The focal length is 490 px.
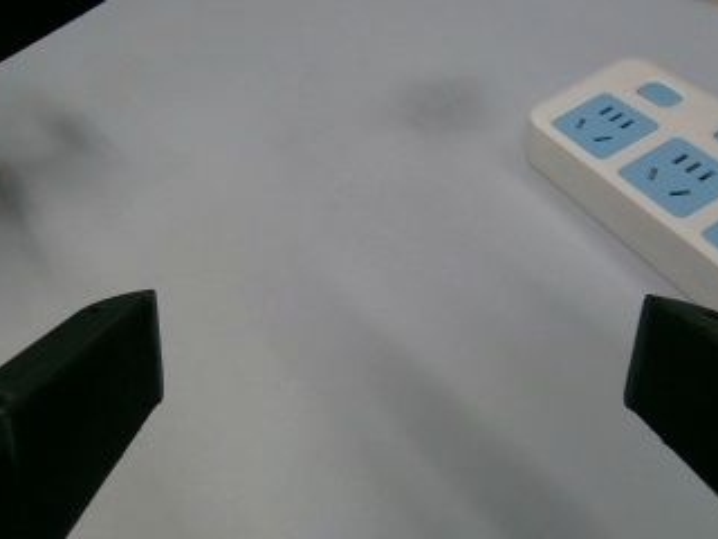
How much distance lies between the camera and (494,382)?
0.664 feet

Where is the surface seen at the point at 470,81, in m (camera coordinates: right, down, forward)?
(0.069, -0.117, 0.307)

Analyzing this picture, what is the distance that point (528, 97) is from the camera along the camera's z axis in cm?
28.9

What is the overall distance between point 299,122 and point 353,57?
0.07 meters

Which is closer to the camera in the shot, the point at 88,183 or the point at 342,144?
the point at 342,144

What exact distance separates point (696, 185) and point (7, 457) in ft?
0.78

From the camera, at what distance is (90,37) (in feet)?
1.49

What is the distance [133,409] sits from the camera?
0.263 ft

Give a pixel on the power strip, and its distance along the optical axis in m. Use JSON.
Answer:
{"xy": [696, 187], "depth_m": 0.201}

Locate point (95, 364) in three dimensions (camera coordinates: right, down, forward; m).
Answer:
(-0.039, 0.014, 0.071)

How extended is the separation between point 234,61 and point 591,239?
0.966 ft

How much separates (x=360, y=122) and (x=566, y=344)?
182 mm

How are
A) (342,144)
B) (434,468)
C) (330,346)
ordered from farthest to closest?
1. (342,144)
2. (330,346)
3. (434,468)

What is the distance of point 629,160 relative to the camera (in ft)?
0.70

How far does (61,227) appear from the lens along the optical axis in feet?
1.03

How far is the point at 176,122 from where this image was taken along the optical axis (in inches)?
13.84

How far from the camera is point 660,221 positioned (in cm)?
19.7

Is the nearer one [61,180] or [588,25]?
[588,25]
